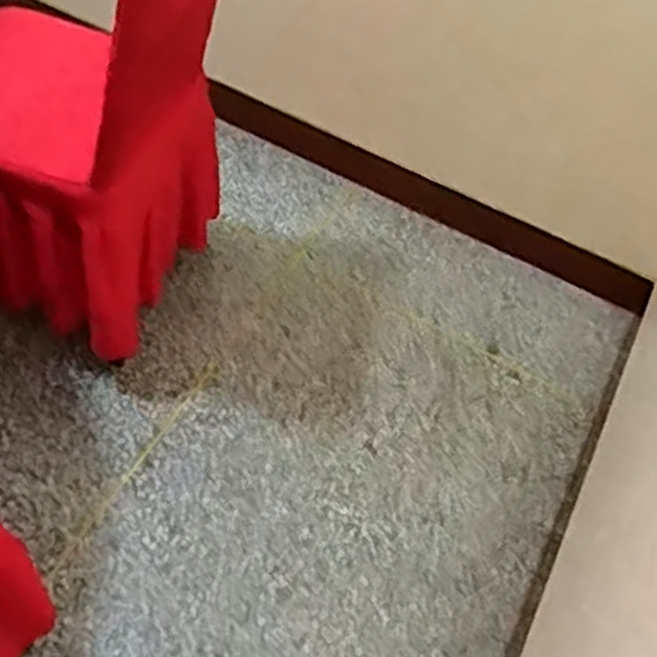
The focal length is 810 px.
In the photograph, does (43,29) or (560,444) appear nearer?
(43,29)

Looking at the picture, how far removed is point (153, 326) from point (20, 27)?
633mm

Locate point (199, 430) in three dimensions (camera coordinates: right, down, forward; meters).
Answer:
(-0.247, 0.194, 1.554)

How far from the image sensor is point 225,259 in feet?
5.96

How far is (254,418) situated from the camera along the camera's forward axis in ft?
5.21

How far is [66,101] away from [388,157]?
902mm

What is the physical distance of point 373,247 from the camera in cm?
190.8

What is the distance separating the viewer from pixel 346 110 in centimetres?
200.5

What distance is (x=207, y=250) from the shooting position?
1.81 metres

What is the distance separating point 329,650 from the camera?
4.461 ft

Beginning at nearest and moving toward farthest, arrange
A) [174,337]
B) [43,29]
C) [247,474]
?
[43,29], [247,474], [174,337]

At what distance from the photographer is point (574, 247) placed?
6.165 feet

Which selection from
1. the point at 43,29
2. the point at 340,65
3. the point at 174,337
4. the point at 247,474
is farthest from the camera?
the point at 340,65

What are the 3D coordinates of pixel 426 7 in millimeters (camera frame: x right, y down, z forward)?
(226, -736, 1846)

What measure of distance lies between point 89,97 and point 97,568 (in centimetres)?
79.5

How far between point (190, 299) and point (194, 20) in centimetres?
64.9

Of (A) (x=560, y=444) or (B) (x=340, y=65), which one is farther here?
(B) (x=340, y=65)

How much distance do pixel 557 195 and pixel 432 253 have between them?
1.013ft

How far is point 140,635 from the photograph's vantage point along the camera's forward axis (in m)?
1.33

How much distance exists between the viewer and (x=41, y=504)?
56.20 inches

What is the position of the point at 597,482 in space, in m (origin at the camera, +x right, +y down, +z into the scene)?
(0.450, 0.257, 1.404)

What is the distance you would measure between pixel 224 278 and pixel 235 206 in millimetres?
233
